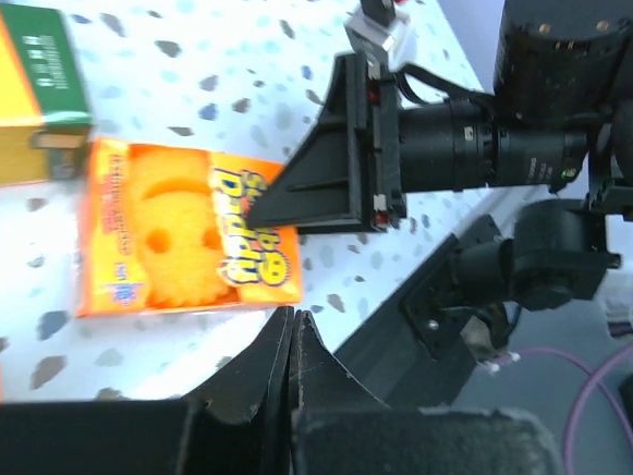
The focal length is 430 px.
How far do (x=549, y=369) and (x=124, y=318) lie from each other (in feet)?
1.64

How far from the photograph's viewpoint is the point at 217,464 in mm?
45

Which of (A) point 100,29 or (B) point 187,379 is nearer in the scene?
(B) point 187,379

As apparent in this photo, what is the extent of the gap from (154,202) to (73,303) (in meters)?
0.08

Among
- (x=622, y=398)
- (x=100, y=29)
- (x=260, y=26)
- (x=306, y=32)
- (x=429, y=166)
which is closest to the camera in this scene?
(x=429, y=166)

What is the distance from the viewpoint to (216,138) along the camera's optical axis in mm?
336

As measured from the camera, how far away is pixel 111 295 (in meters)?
0.23

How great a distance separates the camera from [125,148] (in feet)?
0.82

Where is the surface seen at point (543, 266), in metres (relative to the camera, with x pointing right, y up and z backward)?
(0.181, -0.023, -0.337)

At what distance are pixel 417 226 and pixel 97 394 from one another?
12.94 inches

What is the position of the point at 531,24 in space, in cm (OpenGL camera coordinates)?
(9.4, 9.3, -18.6)

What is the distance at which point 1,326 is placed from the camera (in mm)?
230

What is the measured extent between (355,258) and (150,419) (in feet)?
1.18

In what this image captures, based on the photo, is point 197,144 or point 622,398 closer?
point 197,144

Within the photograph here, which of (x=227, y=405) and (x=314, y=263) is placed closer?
(x=227, y=405)

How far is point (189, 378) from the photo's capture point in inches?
11.02

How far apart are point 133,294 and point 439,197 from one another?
357mm

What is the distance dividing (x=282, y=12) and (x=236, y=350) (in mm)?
318

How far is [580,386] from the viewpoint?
0.55m

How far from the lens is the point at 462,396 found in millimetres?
419

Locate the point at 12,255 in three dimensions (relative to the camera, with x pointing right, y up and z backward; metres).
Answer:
(-0.174, -0.010, -0.241)

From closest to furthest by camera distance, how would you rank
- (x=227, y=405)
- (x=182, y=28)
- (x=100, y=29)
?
(x=227, y=405), (x=100, y=29), (x=182, y=28)

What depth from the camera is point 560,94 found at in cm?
20.6
